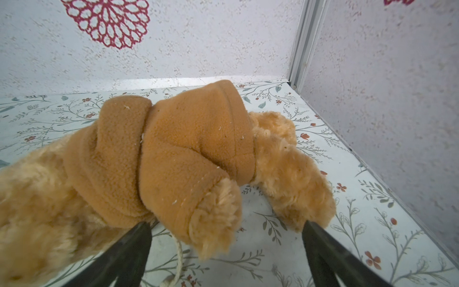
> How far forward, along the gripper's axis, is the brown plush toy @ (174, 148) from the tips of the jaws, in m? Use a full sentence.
Moving straight along its axis, the tool tip reaches the level of the brown plush toy @ (174, 148) after 0.038 metres.
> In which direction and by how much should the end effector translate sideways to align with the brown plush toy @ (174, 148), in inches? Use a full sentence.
The off-center distance of the brown plush toy @ (174, 148) from the gripper centerline is 1.6 inches to the left.
